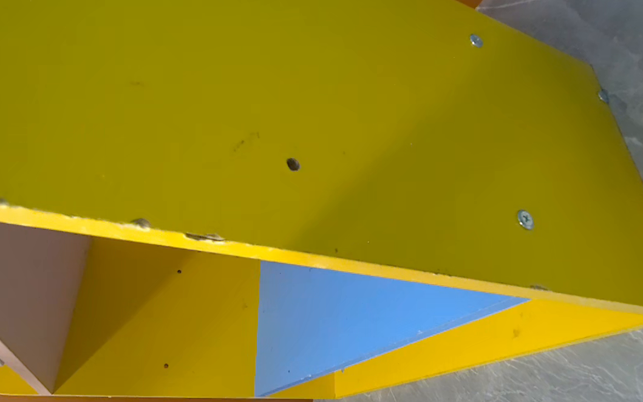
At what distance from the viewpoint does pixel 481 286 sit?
187mm

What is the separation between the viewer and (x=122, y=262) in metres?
0.592

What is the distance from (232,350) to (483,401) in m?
0.364

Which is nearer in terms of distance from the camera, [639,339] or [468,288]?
[468,288]

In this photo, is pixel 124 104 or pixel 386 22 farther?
pixel 386 22

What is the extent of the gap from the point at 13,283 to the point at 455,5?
0.347m

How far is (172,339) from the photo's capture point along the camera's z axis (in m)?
0.580

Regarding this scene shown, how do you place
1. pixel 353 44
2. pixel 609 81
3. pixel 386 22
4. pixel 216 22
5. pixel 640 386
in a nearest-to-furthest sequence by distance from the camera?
pixel 216 22 → pixel 353 44 → pixel 386 22 → pixel 640 386 → pixel 609 81

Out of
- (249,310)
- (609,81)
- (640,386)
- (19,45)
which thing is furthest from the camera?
(249,310)

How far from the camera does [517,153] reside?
9.46 inches

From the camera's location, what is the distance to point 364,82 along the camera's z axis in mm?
209

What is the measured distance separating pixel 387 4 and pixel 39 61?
18.9cm

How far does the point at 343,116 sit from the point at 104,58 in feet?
0.327

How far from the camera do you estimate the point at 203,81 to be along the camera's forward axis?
0.545 feet

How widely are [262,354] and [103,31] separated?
515mm

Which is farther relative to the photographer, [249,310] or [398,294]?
[249,310]

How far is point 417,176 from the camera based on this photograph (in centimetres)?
19.6

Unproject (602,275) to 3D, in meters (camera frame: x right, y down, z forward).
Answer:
(0.155, 0.038, 0.223)

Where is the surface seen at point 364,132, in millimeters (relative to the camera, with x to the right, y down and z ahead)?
(20, -30, 193)

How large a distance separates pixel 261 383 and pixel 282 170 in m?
0.490

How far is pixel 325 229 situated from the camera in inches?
6.30

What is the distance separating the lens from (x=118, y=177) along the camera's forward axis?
13.4 cm

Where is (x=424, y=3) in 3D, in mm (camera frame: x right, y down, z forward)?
(68, -122, 271)
